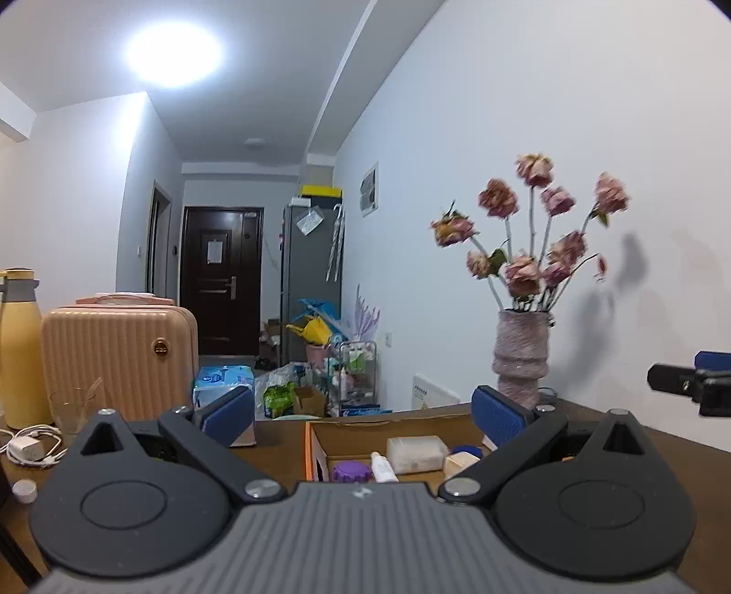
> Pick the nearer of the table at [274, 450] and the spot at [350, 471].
That's the spot at [350, 471].
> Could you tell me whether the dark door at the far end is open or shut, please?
It is shut
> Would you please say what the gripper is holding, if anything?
Nothing
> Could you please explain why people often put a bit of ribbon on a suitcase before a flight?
It makes the suitcase easier to recognise among similar ones at baggage claim.
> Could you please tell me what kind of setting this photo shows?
Inside a home
